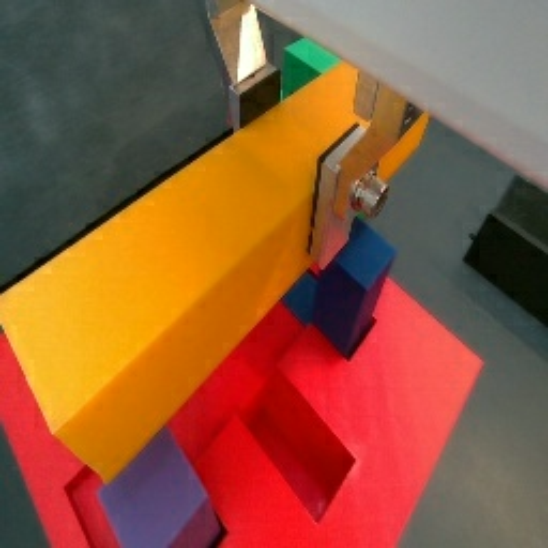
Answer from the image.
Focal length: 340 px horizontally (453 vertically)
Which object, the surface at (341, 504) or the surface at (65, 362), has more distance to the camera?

the surface at (341, 504)

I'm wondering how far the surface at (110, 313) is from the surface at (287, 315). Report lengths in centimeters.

16.2cm

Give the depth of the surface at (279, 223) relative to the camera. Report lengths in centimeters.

10.8cm

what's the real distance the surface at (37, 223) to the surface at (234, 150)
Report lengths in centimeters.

26.7cm

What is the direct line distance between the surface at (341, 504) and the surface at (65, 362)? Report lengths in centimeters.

14.8cm

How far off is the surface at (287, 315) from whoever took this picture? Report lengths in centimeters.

24.0cm

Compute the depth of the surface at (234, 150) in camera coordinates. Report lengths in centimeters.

12.4cm

